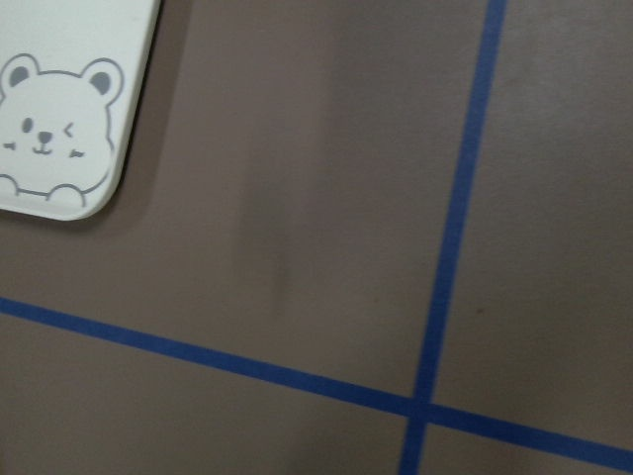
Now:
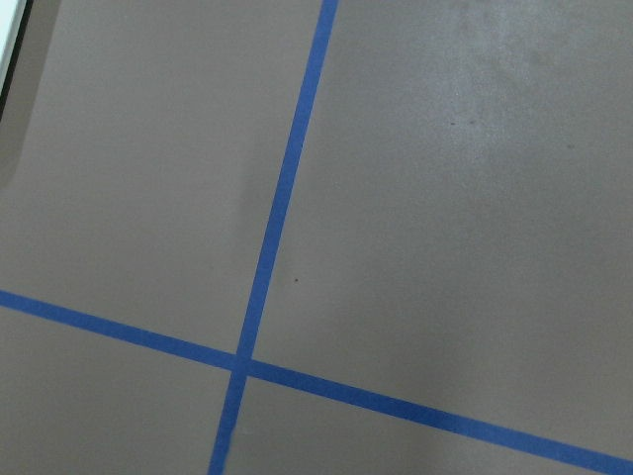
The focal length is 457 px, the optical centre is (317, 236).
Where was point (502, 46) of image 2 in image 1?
out of view
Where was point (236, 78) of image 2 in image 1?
[392, 87]
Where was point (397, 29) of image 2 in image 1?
[580, 20]
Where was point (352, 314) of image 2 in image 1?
[552, 350]
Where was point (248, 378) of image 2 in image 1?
[428, 425]
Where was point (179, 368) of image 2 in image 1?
[346, 413]
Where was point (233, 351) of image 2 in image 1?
[409, 394]
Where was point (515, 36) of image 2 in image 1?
out of view
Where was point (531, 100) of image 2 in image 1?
out of view
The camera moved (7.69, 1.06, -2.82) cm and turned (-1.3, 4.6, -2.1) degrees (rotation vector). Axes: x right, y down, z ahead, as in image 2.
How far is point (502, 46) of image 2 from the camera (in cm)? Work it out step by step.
Match in image 1: out of view, so can't triangulate
Depth by eye ≈ 27.1 cm
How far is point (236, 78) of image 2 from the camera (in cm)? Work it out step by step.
Match in image 1: (392, 87)
Lens distortion: small
Corrected for the turn = (392, 87) rotated by (1.3, -4.6, 2.1) degrees = (361, 79)
Parallax in x = 361 - 236 = 125 px
Pixels from centre = 361 - 317 = 44 px
Depth = (focal length × move right - pixels from centre × move ahead) / parallax = (457 × 7.69 - 44 × (-2.82)) / 125 = (3514.33 - (-124.08)) / 125 = 3638.41 / 125 = 29.1 cm
